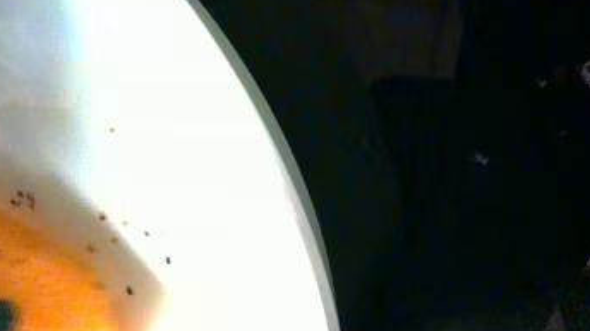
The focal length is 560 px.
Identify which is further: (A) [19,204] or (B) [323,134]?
(A) [19,204]

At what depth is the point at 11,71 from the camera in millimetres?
112

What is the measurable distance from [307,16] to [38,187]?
2.84 inches

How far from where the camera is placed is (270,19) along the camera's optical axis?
0.286ft

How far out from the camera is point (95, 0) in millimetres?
98

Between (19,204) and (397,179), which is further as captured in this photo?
(19,204)

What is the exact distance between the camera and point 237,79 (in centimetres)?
9.0

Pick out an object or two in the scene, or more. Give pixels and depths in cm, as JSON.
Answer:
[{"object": "sponge", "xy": [48, 309], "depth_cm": 12.4}, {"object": "plate", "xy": [134, 103], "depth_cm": 10.3}]

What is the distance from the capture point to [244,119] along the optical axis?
92mm

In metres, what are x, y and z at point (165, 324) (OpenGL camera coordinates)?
(-0.028, -0.035, -0.121)

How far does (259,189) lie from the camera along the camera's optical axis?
96mm

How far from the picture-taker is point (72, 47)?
0.341 ft

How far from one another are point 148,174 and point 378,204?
0.148 feet

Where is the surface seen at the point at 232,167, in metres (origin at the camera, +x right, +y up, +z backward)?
(-0.011, 0.000, -0.097)

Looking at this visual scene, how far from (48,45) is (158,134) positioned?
0.026 metres

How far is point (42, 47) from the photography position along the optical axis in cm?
10.7

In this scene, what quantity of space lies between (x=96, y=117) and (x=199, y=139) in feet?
0.075
